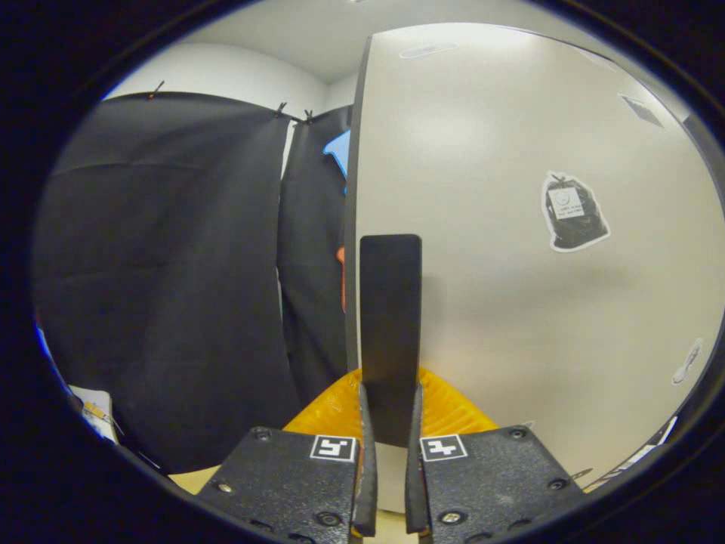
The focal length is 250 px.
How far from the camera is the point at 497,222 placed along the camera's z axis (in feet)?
0.36

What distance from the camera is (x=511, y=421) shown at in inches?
3.85

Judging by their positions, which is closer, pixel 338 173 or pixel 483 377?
pixel 483 377

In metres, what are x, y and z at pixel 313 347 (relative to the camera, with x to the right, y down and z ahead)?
(-0.201, 0.342, 0.909)

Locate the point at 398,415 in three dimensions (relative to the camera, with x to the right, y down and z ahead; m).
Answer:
(0.017, 0.086, 0.105)

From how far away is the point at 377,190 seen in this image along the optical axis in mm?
150

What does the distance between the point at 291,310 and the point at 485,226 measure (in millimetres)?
928

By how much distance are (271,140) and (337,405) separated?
107.8 centimetres

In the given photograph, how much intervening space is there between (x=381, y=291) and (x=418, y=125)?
0.13 m

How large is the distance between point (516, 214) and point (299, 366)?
1047 mm

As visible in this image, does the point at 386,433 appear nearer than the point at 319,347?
Yes

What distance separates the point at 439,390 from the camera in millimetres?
99

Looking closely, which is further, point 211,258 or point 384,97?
point 211,258

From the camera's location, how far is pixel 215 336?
638mm

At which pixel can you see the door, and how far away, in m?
(546, 301), 0.096 m

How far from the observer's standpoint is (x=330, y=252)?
33.52 inches

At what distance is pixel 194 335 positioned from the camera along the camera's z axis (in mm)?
575

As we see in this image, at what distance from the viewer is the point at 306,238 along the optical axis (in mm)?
903
